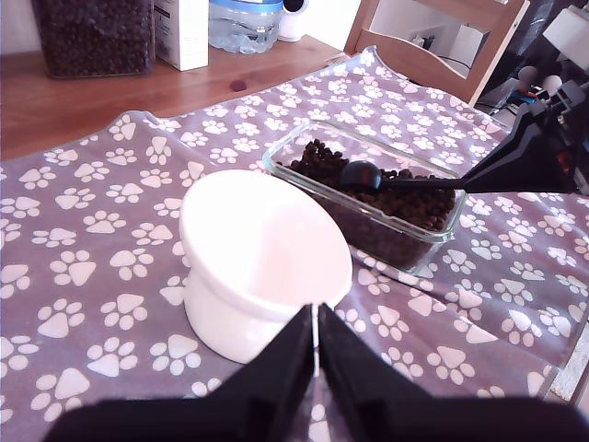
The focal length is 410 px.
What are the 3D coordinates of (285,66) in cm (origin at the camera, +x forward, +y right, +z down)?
(72.9, -2.6, -27.8)

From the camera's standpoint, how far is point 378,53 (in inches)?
33.45

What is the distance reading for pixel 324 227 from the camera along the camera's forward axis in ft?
1.105

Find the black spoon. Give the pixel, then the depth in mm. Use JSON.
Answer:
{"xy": [362, 174], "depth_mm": 402}

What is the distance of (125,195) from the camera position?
407 millimetres

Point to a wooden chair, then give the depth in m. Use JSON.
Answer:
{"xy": [416, 62], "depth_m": 0.808}

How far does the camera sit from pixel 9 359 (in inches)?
10.55

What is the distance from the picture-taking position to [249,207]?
332mm

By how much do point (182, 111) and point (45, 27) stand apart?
0.187 meters

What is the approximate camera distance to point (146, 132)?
0.466m

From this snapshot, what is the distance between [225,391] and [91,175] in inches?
15.77

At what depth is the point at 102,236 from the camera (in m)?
0.362

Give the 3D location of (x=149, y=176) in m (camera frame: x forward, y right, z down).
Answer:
(0.436, -0.158, -0.052)

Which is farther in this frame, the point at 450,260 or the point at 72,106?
the point at 72,106

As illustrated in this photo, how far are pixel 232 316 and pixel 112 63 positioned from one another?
0.466 metres

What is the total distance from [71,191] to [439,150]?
0.460 m

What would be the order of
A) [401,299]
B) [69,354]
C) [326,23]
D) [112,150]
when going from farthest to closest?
[326,23]
[112,150]
[401,299]
[69,354]

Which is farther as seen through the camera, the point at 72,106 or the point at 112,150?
the point at 72,106

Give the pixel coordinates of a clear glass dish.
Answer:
[277,167]

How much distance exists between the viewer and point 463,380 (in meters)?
0.314

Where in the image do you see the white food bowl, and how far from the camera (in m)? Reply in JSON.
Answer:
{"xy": [258, 257], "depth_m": 0.319}
